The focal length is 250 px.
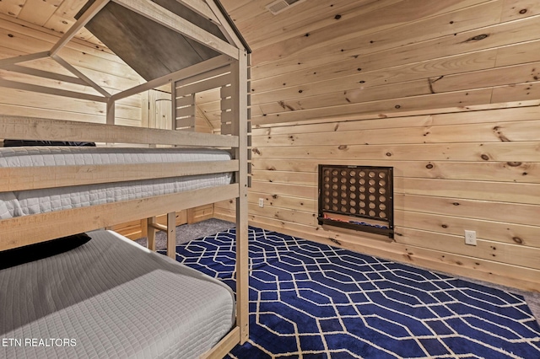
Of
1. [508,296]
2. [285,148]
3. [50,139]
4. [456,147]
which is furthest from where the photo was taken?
[285,148]

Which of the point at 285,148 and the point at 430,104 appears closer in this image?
the point at 430,104

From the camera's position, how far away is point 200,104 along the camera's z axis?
361 cm

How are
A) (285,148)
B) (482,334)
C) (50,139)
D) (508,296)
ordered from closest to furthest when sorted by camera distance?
1. (50,139)
2. (482,334)
3. (508,296)
4. (285,148)

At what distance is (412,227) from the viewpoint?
235cm

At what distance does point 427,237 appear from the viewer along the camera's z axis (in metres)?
2.28

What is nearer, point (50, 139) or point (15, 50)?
point (50, 139)

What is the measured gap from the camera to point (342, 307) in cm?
167

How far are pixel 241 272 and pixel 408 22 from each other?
208cm

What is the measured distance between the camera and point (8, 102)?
6.81 feet

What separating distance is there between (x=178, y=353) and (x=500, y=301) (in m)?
2.16

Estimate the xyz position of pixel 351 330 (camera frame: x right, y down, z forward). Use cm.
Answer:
(48, 89, 144)

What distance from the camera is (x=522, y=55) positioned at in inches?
66.0

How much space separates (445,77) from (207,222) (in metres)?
3.29

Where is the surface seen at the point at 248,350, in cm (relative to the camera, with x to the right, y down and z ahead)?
(-11, 90, 128)

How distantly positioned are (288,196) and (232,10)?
6.79 ft

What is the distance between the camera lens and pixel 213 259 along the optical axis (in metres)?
2.41

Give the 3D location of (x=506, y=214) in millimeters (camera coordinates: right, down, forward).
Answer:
(1881, 278, 1956)

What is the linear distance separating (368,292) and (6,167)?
6.73 feet

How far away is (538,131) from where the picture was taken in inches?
72.0

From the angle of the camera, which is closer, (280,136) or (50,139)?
(50,139)

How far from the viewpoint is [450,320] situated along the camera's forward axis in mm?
1526

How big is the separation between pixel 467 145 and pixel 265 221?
7.78ft
